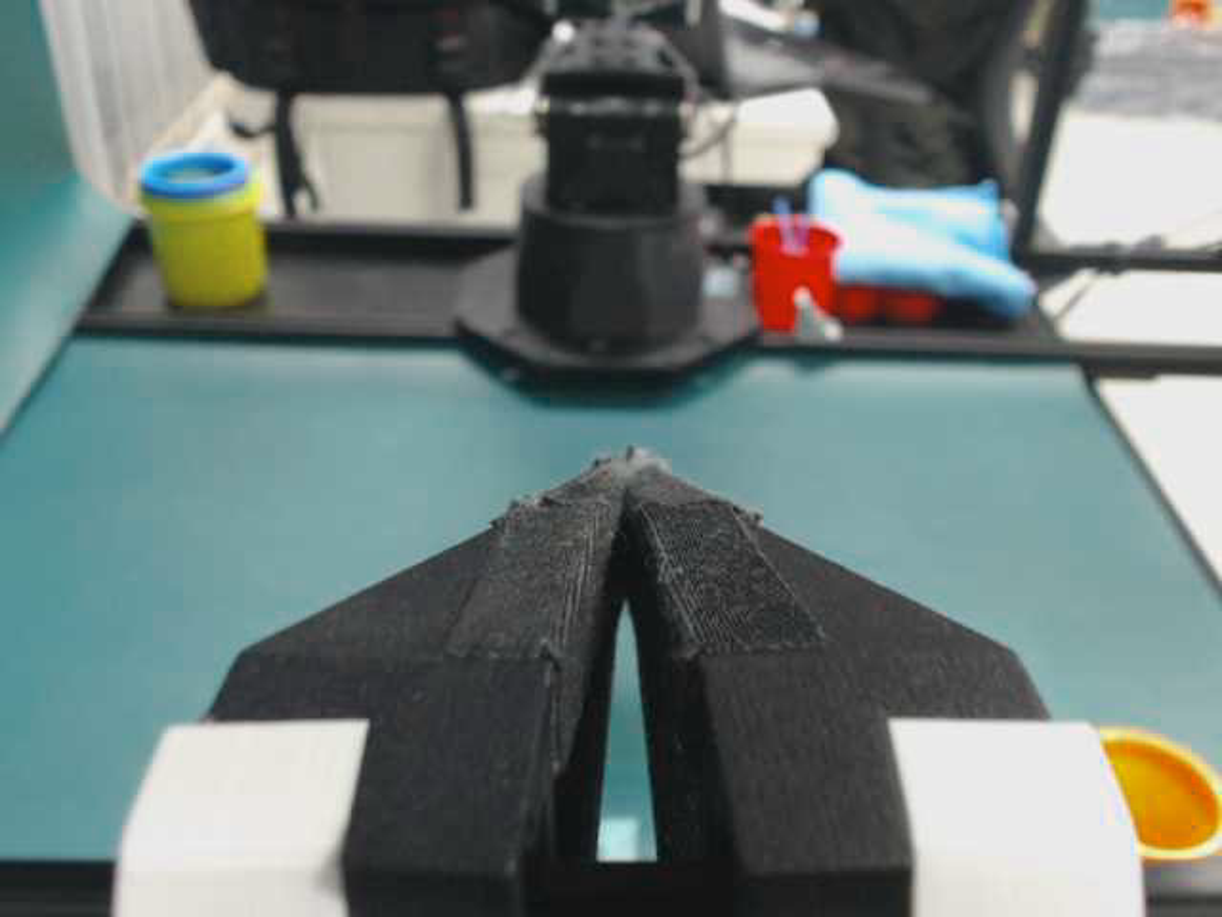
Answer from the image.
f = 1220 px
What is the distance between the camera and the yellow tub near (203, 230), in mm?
879
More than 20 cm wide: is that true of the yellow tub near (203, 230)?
no
